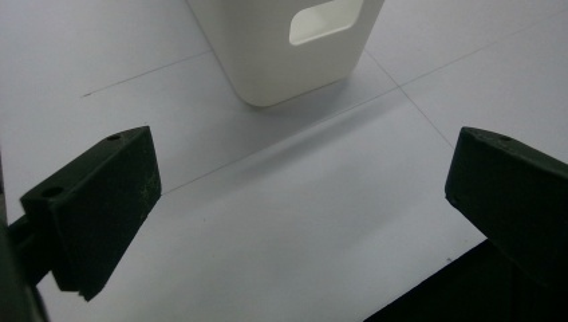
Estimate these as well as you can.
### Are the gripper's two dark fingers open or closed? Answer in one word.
Open

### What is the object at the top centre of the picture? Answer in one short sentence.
It is a white, box-like object with rounded corners and an opening in its side.

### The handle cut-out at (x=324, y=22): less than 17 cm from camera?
No

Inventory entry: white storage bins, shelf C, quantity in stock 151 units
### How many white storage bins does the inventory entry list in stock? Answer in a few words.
151 units

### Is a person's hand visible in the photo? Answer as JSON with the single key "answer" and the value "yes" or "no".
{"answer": "no"}

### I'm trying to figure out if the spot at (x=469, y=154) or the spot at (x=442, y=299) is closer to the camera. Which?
spot at (x=469, y=154)

